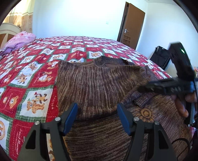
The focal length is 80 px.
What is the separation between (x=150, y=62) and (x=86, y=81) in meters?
0.604

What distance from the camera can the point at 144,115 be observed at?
0.414 feet

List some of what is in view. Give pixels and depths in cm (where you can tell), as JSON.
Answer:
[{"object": "small sun motif", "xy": [144, 112], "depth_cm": 13.2}, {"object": "darker collar band", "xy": [110, 61]}, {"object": "brown striped knit sweater", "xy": [96, 84], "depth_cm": 17.2}, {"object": "bed", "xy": [40, 69], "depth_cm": 20.9}]

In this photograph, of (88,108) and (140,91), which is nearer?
(88,108)

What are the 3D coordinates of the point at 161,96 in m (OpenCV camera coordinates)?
(0.224, 0.043, 0.189)

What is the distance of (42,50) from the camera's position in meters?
0.338

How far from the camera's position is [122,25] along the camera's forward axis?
1.699 metres

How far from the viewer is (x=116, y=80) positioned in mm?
196

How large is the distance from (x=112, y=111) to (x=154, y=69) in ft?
1.644

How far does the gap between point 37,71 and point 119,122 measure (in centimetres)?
27.8

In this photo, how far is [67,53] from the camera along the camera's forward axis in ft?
1.114

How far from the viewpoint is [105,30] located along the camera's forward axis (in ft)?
5.950

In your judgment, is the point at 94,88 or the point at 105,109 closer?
the point at 105,109

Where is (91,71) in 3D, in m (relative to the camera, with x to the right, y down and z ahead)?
(-0.015, -0.037, 0.213)

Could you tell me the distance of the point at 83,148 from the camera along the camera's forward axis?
0.075 m

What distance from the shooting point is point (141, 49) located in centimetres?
214.7

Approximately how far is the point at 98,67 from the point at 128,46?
8.054 ft
